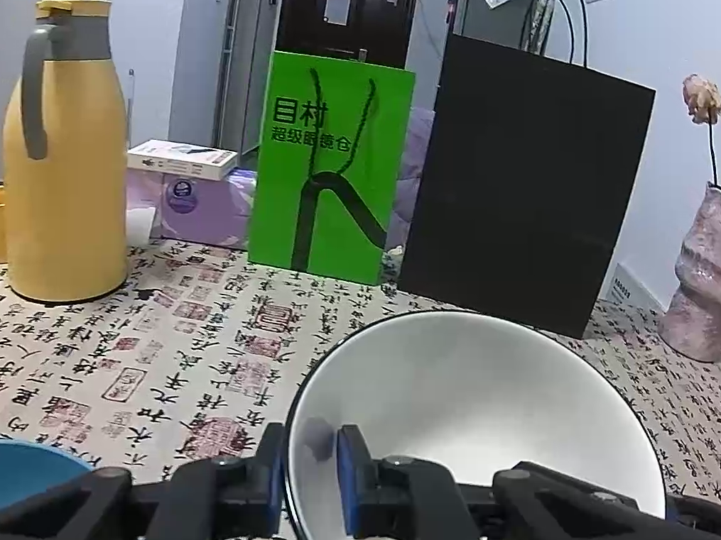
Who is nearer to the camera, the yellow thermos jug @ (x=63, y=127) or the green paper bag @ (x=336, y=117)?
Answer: The yellow thermos jug.
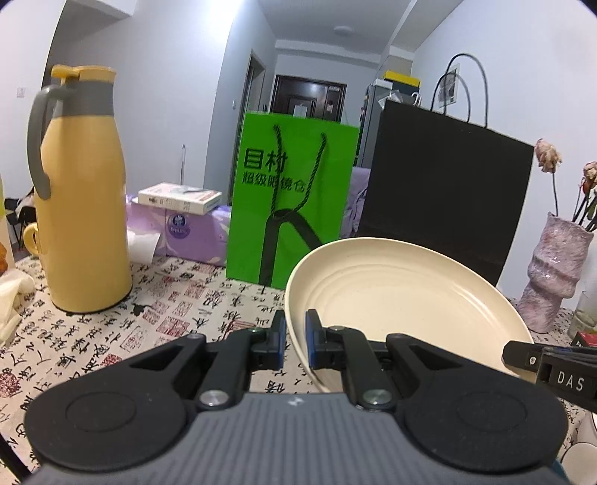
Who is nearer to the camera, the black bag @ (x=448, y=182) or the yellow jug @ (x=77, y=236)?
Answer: The yellow jug.
